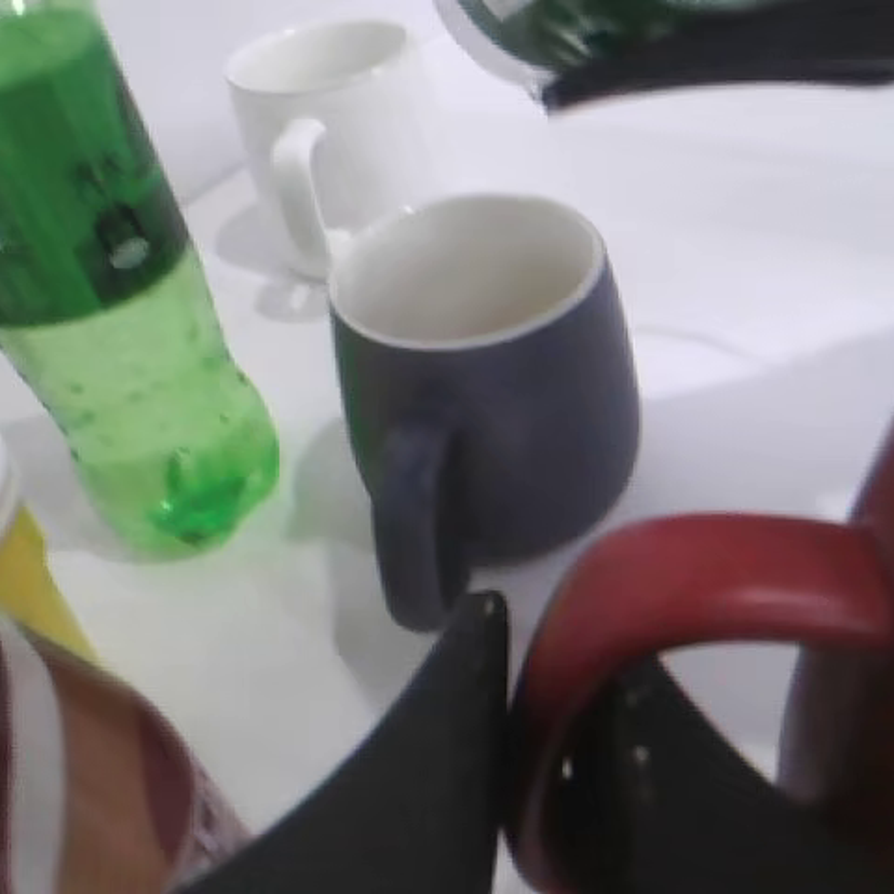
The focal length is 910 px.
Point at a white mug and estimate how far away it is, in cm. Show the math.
Pixel: (334, 101)
Edges: (252, 171), (436, 110)
Span in the image = √((436 − 252)² + (171 − 110)²) = 194 px
Physical span ≈ 7.9 cm
Distance from the camera = focal length × physical span ÷ span in the image = 910 × 7.9 ÷ 194 = 37.1 cm
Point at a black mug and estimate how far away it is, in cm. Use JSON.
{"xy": [487, 354], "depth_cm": 22.0}
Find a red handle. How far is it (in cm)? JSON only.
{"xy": [663, 585], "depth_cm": 8.1}
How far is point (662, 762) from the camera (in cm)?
7.9
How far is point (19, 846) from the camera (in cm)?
13.3
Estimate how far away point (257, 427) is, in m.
0.293
